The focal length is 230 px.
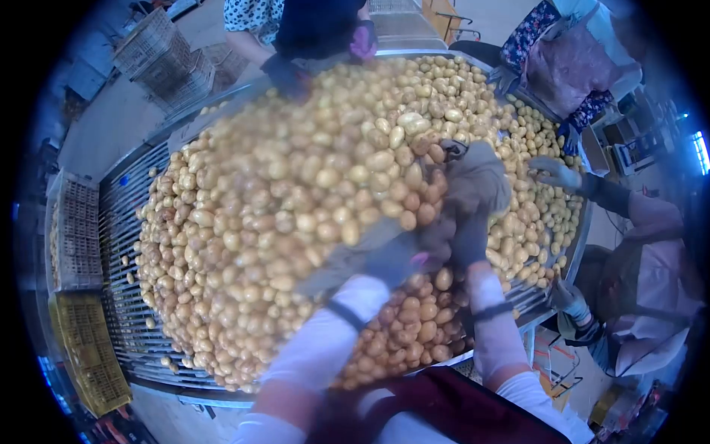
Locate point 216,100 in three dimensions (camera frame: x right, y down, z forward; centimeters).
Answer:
(-46.9, -41.1, 59.7)

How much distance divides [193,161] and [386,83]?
55.8 cm

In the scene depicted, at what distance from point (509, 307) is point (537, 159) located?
540 mm

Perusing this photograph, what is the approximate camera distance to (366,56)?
1.807ft

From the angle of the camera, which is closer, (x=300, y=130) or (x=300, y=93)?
(x=300, y=130)

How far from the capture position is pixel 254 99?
58.3 centimetres

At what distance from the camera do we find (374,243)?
44.5 centimetres

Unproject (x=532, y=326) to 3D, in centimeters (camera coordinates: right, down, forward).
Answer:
(49.9, 29.3, 46.0)

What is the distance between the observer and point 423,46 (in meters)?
0.90

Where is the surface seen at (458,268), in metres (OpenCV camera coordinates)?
(0.230, 0.104, 0.474)

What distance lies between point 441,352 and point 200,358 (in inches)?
25.72

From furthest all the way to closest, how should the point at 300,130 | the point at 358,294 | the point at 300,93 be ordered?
the point at 300,93, the point at 300,130, the point at 358,294

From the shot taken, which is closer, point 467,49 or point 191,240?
point 191,240

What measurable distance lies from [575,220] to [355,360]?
843 mm

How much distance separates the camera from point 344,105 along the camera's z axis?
1.711 feet

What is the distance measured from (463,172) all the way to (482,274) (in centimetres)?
21.2

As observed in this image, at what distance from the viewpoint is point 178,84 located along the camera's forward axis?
1.04 m

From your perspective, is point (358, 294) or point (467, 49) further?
point (467, 49)

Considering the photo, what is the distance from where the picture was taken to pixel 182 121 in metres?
0.60

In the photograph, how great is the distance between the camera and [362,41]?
1.707ft

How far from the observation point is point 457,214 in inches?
18.37

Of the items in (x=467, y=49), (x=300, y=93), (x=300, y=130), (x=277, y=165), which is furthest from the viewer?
(x=467, y=49)

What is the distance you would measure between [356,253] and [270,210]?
19.7cm
